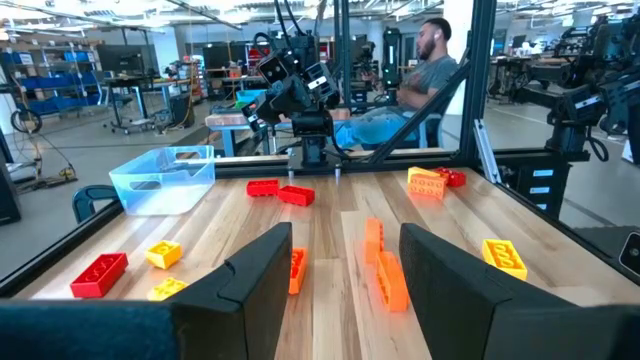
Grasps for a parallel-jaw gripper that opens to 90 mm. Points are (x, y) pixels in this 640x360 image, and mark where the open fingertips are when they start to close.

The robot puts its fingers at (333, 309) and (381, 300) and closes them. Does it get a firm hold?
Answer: No

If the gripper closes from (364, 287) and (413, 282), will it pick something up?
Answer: Yes

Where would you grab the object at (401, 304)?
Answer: [[373, 287], [405, 284]]

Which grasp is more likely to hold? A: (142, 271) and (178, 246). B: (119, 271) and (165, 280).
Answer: A

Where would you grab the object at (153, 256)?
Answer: [[141, 258], [189, 259]]

